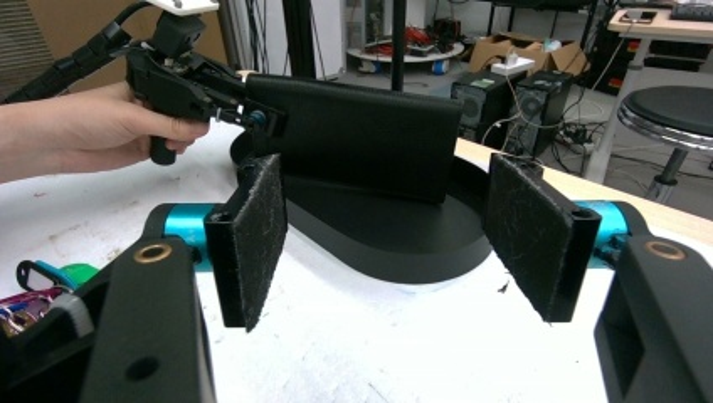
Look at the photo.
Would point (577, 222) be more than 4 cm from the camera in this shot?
Yes.

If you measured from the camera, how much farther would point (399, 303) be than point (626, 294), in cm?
18.5 cm.

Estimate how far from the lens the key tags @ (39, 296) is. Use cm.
23.3 cm.

